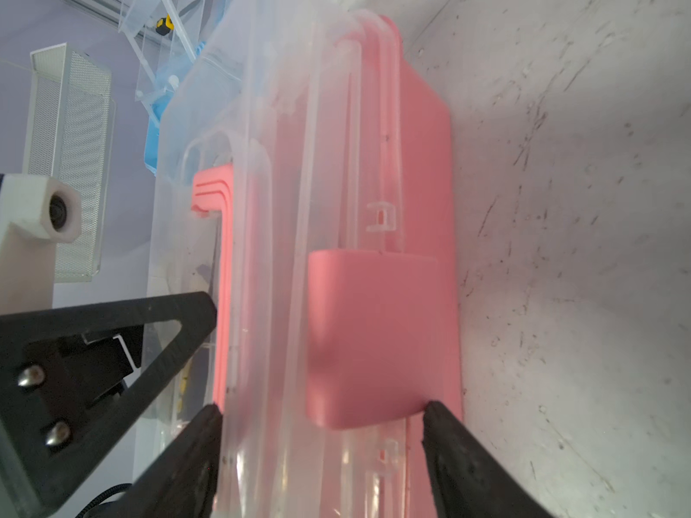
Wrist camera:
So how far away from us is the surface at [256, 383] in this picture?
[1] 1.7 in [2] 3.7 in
2
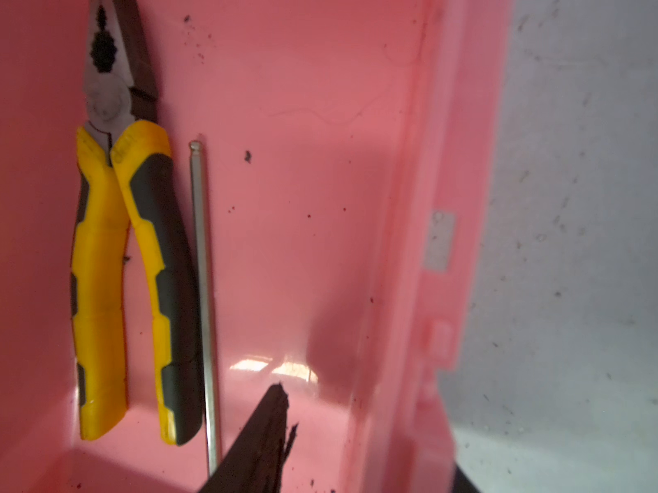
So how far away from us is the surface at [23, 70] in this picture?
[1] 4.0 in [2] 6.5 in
1
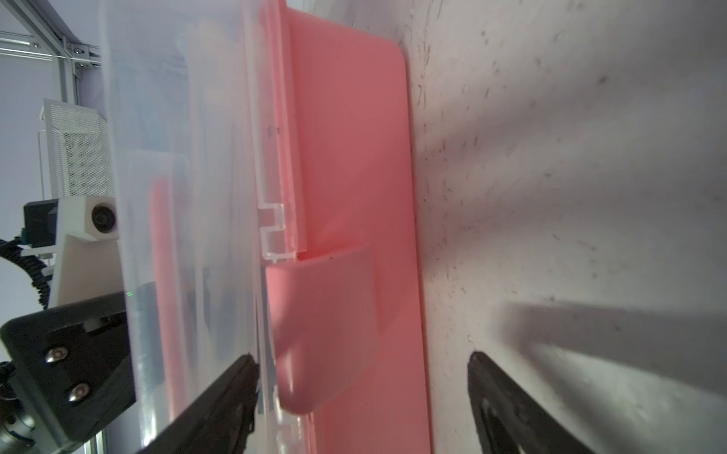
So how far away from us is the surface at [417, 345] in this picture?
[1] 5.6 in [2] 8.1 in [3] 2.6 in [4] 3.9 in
1
